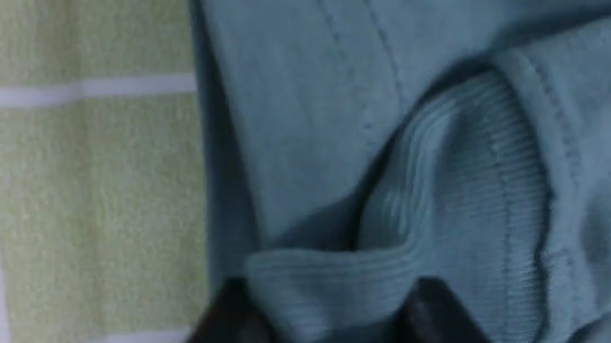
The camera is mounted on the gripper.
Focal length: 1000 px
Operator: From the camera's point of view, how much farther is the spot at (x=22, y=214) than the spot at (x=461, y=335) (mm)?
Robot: 38 mm.
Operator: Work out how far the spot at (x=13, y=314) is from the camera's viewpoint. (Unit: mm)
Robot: 144 mm.
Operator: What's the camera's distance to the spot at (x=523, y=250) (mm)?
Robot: 139 mm.
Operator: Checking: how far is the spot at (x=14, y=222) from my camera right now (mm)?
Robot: 139 mm.
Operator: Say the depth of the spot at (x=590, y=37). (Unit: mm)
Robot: 132 mm.
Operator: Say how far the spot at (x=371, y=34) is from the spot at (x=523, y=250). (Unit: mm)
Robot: 38 mm.
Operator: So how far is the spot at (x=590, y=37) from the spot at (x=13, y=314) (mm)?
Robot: 89 mm.
